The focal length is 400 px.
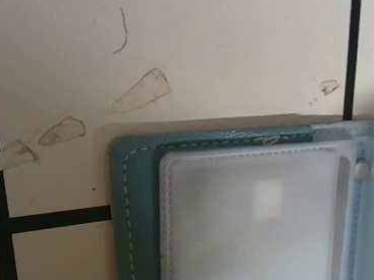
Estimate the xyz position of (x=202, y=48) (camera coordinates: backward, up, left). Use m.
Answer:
(-0.105, 0.023, -0.004)

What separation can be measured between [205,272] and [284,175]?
3.5 centimetres

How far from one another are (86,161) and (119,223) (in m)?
0.017

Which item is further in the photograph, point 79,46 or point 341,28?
point 341,28

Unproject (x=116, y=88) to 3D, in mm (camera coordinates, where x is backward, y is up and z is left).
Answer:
(-99, 12, 17)

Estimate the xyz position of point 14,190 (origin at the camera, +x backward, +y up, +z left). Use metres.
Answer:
(-0.094, -0.012, 0.039)

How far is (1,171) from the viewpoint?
0.303 feet

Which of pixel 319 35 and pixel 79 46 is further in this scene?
pixel 319 35

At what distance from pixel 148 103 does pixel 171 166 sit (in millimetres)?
17

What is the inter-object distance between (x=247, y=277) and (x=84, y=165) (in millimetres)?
55

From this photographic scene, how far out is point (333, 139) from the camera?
0.386ft

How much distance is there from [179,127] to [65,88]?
0.029m

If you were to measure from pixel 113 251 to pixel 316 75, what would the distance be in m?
0.076

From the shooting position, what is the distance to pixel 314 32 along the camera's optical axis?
0.381 ft

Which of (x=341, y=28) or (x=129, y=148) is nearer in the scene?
(x=129, y=148)

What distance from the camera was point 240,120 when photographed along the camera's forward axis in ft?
0.367

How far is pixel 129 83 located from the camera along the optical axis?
0.100 meters

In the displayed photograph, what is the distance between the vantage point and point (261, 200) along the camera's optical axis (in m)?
0.110

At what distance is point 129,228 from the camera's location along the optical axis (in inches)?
3.94

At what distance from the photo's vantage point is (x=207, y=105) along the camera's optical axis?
4.23 inches

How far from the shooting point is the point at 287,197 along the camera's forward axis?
0.368ft
